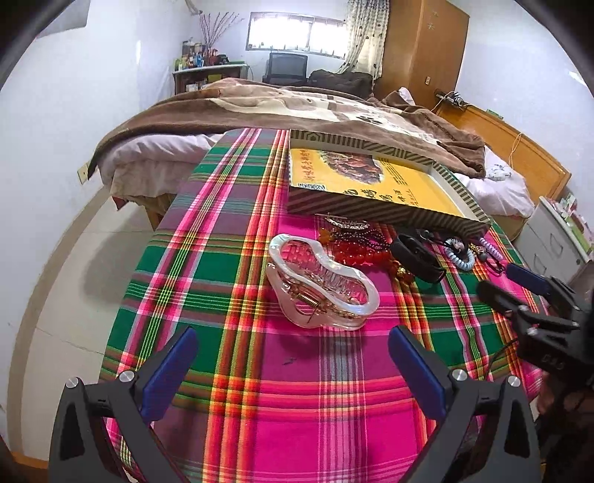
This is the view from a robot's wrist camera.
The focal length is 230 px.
Estimate the camera's range to pixel [251, 346]. [centimeters] Round it. -> ~15 cm
Out of pixel [191, 282] and pixel [481, 267], which is closer in? -> pixel [191, 282]
Could you check which is nearer to the camera, pixel [403, 119] or pixel [309, 81]? -> pixel [403, 119]
Find the depth of pixel [434, 98]. [centimeters] Round it. -> ~145 cm
